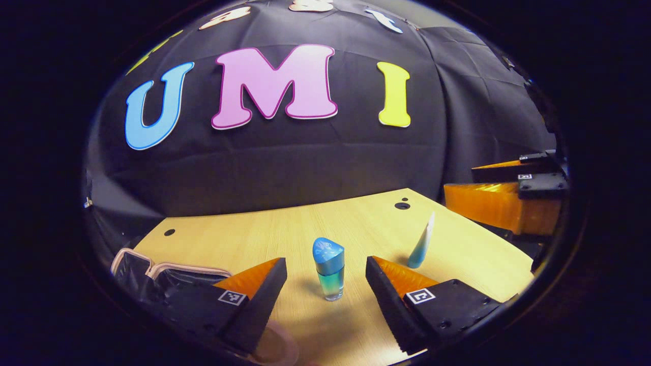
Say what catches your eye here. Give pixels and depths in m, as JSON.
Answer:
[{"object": "bottle", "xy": [329, 270], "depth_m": 0.152}, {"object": "tabletop", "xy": [285, 233], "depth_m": 0.405}]

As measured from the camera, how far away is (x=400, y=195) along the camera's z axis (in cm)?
56.9

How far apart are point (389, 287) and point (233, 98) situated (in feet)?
1.699

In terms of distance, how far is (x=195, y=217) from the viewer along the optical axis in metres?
0.467

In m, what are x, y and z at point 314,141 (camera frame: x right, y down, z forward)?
(-0.030, -0.146, 0.451)

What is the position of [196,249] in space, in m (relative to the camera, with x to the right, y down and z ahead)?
(-0.349, 0.195, 0.308)

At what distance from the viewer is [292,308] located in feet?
0.615

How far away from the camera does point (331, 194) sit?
550mm

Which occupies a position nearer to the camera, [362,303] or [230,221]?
[362,303]

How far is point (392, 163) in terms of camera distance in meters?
0.547

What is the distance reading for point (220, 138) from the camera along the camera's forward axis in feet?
1.226

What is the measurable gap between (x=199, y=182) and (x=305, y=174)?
356mm

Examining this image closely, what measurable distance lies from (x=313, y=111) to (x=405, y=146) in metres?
0.359

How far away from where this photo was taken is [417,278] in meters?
0.087

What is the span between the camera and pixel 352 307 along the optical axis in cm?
18.4

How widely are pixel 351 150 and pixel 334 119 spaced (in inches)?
4.89

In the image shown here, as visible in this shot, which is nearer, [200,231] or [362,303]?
[362,303]

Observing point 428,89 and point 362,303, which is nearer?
point 362,303
